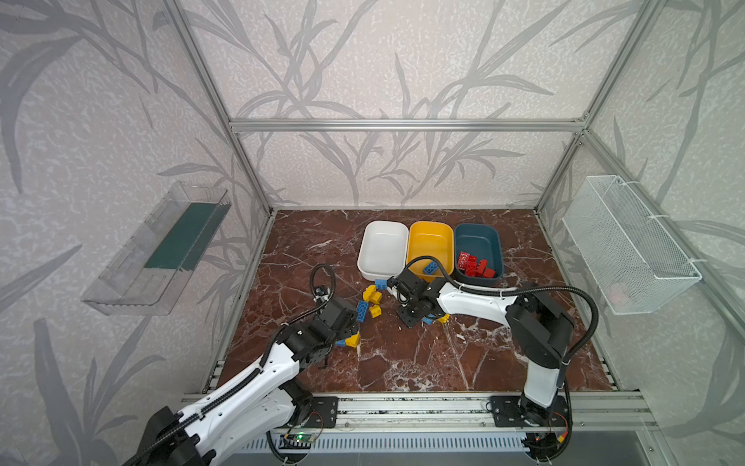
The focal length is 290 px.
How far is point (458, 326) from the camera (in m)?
0.904
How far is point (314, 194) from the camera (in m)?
1.220
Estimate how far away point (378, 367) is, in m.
0.829
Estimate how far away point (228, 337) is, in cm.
90.5
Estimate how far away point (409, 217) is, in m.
1.198
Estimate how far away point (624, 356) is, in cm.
83.3
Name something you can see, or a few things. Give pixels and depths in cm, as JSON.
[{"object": "right wiring bundle", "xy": [543, 445], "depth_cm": 73.8}, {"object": "yellow square brick beside curved", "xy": [375, 297], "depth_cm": 94.5}, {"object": "left circuit board with wires", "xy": [296, 440], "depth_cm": 71.7}]
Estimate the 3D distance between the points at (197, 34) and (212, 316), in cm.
81.4
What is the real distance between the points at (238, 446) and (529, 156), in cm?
119.3
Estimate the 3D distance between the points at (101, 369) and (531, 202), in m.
1.434
